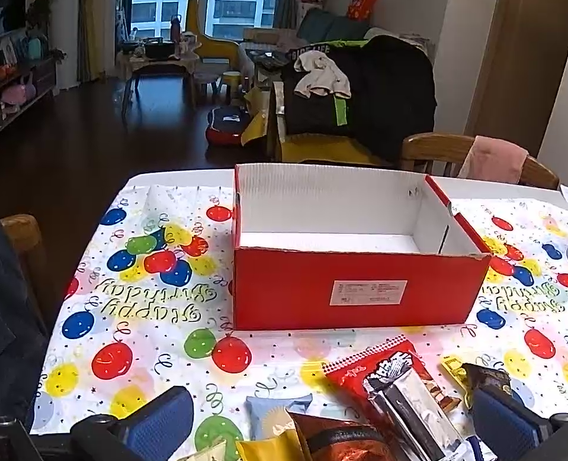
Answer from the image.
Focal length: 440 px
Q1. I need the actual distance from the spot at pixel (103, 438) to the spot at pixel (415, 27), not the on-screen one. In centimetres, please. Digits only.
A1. 284.3

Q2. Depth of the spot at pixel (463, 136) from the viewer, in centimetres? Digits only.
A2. 111.4

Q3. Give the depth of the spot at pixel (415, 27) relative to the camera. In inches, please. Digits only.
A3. 97.0

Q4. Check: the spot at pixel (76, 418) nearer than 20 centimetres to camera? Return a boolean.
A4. false

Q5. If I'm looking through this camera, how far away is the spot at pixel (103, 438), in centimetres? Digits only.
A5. 8.2

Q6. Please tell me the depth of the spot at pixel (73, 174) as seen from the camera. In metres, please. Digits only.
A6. 2.508

